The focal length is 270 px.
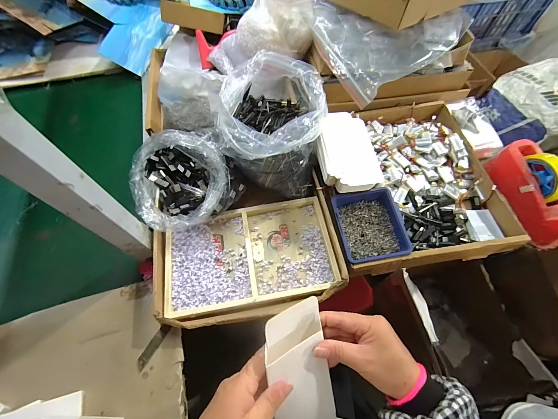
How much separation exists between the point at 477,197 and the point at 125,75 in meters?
1.031

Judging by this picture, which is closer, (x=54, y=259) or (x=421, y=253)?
(x=421, y=253)

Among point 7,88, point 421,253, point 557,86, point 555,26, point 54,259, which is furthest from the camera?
point 555,26

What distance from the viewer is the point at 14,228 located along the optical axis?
603 millimetres

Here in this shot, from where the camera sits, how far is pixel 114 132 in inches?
29.22

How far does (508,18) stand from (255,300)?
223.2 cm

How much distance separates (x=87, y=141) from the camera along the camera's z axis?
0.728m

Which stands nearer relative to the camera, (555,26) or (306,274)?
(306,274)

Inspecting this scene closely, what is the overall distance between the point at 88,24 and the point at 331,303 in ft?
3.897

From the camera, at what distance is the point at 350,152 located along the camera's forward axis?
510mm

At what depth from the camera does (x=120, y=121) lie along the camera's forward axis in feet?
2.484

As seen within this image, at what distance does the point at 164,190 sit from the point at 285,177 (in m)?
0.260

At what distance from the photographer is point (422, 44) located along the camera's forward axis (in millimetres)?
586

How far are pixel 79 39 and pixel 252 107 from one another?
0.757 m

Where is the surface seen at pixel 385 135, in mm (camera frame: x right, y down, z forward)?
(251, -175, 630)

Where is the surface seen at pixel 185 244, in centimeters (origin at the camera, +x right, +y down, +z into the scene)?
(-19.0, 7.2, 54.1)

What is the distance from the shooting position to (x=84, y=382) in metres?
0.459

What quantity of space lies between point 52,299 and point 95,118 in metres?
0.502

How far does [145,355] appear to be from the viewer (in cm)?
47.1

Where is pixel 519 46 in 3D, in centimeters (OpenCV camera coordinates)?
(145.5, -98.9, 161.0)

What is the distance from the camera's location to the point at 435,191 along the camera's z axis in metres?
0.573

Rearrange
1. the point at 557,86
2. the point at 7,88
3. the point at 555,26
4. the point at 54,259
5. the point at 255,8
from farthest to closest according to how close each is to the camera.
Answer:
the point at 555,26
the point at 557,86
the point at 7,88
the point at 255,8
the point at 54,259
